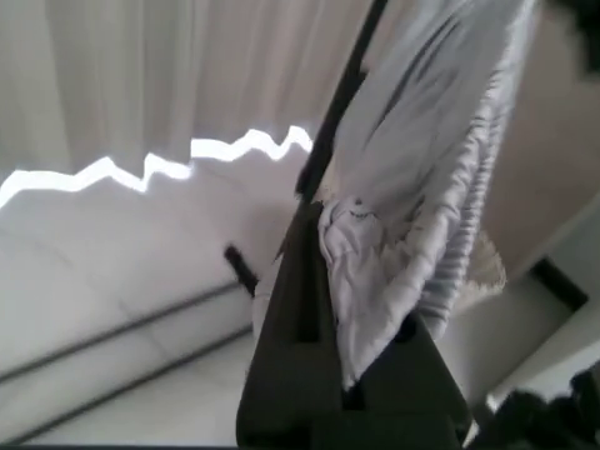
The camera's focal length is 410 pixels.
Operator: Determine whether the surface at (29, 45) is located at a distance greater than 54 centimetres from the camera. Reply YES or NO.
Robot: YES
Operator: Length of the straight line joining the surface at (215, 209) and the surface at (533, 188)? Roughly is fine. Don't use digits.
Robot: One hundred eleven centimetres
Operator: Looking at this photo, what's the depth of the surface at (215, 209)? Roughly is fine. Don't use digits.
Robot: One hundred thirty-eight centimetres
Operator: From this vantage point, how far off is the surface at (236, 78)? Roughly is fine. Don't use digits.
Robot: One hundred thirty-six centimetres
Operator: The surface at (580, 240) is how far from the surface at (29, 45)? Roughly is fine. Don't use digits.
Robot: One hundred eighty-four centimetres
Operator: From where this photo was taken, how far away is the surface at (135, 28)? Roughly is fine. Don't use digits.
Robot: One hundred four centimetres
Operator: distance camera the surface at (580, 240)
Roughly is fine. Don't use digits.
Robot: One hundred fifty centimetres
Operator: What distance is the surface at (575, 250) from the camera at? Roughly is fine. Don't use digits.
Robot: One hundred fifty-four centimetres
